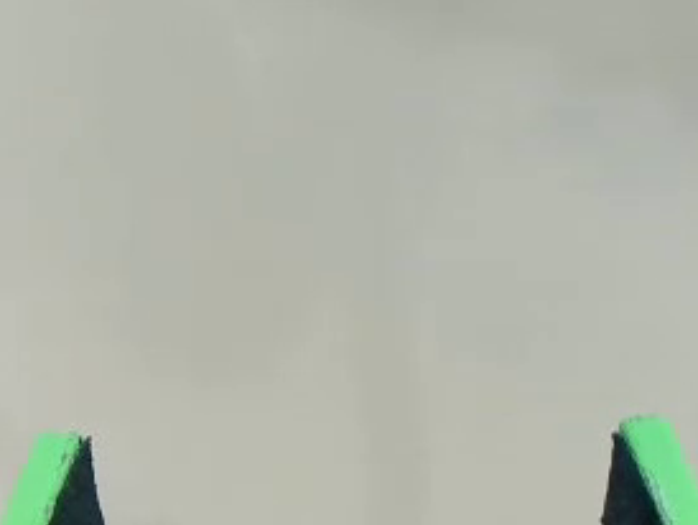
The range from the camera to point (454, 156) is 41 cm.
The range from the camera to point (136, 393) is 36 cm.
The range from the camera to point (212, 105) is 42 cm.
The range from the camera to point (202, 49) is 43 cm.
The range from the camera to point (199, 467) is 35 cm.
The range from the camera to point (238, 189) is 40 cm.
